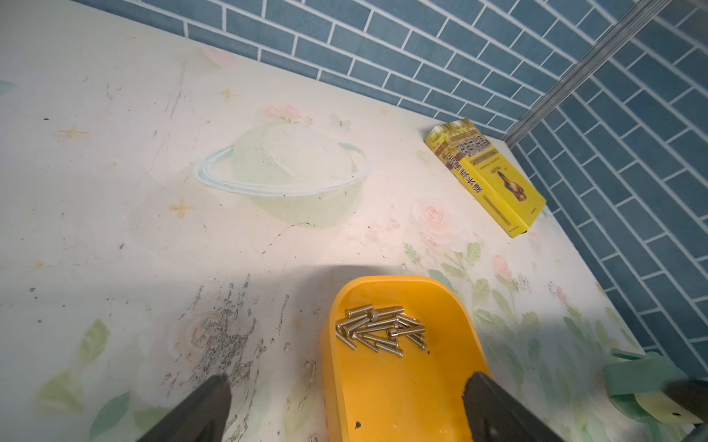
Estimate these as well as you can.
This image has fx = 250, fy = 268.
The vertical component of the tray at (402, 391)'s offset from the gripper axis, in the wrist image, is 17.1 centimetres down.
The gripper's remaining advance to be level with the tray is 10.5 centimetres.
The side offset from the fingertips to the tray works out to 6.1 centimetres to the right.
